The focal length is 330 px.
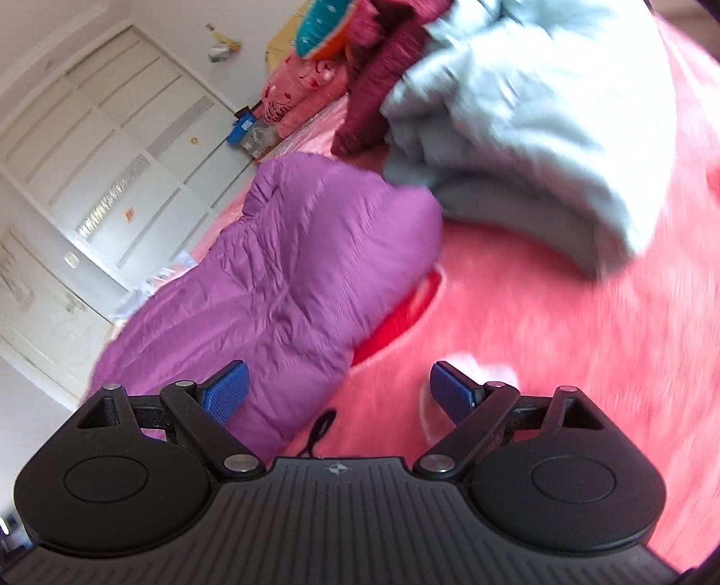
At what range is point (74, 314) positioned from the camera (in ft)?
6.635

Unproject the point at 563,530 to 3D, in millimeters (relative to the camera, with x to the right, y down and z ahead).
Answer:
(34, 37, 38)

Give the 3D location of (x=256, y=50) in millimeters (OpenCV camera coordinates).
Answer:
(-637, -1639, 1737)

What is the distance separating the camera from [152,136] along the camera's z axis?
2062 mm

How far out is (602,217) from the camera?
10.9cm

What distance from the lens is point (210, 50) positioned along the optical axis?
1.793 m

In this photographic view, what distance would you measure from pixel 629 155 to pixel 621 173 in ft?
0.049

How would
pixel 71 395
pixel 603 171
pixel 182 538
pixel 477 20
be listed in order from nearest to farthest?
pixel 182 538 → pixel 603 171 → pixel 477 20 → pixel 71 395

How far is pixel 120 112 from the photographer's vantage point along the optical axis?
1859 millimetres

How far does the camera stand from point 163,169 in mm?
2144

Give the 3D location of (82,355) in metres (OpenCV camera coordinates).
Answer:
(-2.167, 0.447, 2.067)

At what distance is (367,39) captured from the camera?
21.4 cm

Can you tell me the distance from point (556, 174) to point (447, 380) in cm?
9.8

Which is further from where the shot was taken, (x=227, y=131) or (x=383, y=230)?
(x=227, y=131)

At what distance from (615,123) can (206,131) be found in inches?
113.47

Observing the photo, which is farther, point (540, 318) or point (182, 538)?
point (540, 318)

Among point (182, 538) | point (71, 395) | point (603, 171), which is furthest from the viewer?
point (71, 395)

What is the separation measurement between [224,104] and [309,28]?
1.798 meters

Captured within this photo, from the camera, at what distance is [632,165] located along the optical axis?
10.5 centimetres

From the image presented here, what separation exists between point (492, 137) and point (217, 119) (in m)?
2.911

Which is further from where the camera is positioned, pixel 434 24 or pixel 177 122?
pixel 177 122

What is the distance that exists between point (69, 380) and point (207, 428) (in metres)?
3.021

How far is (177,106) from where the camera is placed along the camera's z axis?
215.9 centimetres
